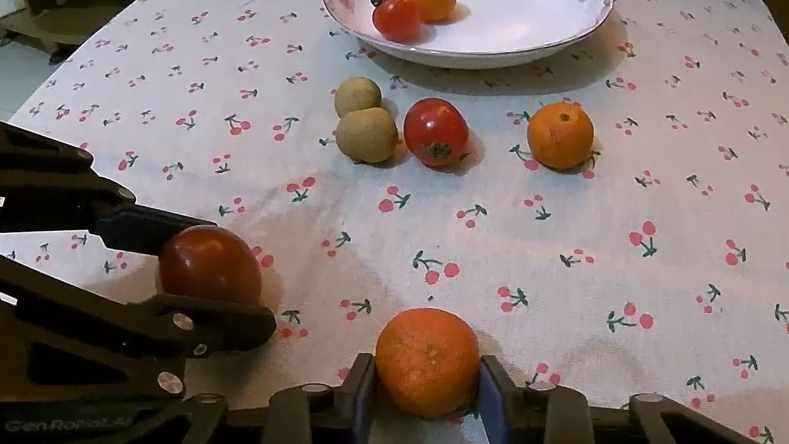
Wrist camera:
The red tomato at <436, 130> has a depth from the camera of 0.21 m.
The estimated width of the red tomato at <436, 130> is 0.03 m.
